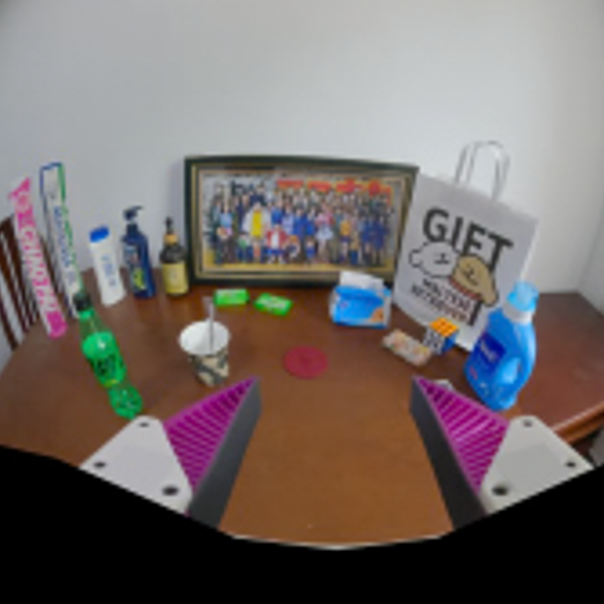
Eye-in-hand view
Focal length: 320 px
1. camera distance: the blue bottle at (x=504, y=349) less than the small white cup at (x=207, y=338)? Write 1 for yes and 0 for no.
1
2. camera distance: the white gift bag at (x=468, y=244) less than the green bottle at (x=117, y=367)? Write 1 for yes and 0 for no.
0
3. camera distance: the brown wooden table at (x=338, y=439) less than the red round coaster at (x=302, y=363)? Write 1 for yes and 0 for no.
1
4. camera distance: the spot at pixel (x=594, y=269) less than the spot at pixel (x=435, y=189)? Write 1 for yes and 0 for no.
0
5. camera distance: the spot at pixel (x=121, y=330) less than the spot at pixel (x=374, y=226)? Write 1 for yes and 0 for no.
1
6. camera distance: the spot at pixel (x=164, y=453) less than the spot at pixel (x=103, y=103)? Write 1 for yes and 0 for no.
1
7. What's the distance from my viewpoint to the spot at pixel (x=175, y=63)? Use centimeters. Number only.
60.9
8. What's the 3D distance the white gift bag at (x=468, y=244) to the spot at pixel (x=103, y=103)? Use centimeters. Number only.
105.2
